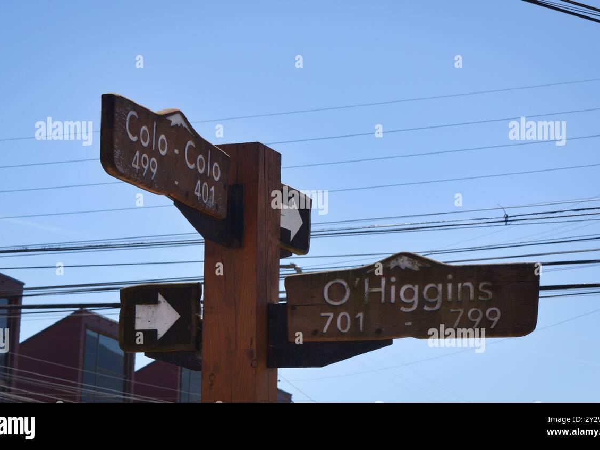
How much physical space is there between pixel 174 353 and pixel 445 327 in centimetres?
134

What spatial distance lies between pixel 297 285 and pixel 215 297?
1.35 feet

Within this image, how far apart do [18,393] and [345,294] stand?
25.6 meters

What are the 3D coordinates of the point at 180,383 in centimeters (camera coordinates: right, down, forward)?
(-482, 640, 3206)

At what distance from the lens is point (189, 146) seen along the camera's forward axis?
372 centimetres

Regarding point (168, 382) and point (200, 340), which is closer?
point (200, 340)

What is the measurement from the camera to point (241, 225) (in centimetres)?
393

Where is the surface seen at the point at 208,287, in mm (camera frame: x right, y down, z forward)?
(-449, 306, 3910)

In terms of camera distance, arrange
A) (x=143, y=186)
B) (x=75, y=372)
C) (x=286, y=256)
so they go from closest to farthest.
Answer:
1. (x=143, y=186)
2. (x=286, y=256)
3. (x=75, y=372)

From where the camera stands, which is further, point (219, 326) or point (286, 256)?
point (286, 256)

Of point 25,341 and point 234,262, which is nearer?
point 234,262

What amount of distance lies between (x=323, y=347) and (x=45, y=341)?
27.4m

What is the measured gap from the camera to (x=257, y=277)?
3.85 meters

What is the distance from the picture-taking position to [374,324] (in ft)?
11.8

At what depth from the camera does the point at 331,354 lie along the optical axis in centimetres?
377

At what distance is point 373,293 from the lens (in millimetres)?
3637

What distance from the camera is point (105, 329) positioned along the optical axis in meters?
29.5

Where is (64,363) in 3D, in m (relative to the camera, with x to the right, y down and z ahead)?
(-8.49, 4.99, 28.64)

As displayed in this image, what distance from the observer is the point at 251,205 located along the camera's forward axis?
13.0ft

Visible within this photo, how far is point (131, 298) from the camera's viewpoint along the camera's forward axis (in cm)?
390

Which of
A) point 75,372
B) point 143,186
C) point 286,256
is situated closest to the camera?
point 143,186

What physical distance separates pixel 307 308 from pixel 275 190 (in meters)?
0.70

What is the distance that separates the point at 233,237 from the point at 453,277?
3.56 ft
